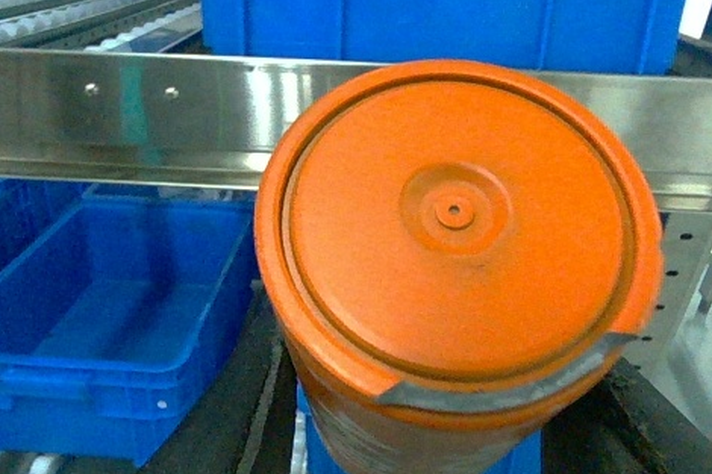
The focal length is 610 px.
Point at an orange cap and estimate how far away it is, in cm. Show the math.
Location: (461, 229)
Endpoints: (258, 237), (656, 214)
Apparent size = sqrt((656 - 258)^2 + (237 - 214)^2) = 399 px
Real size: about 4.3 cm
Distance from the camera = focal length * real size / apparent size = 610 * 4.3 / 399 = 6.6 cm
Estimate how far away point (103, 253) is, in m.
1.107
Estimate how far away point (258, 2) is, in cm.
40.8
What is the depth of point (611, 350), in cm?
6.1
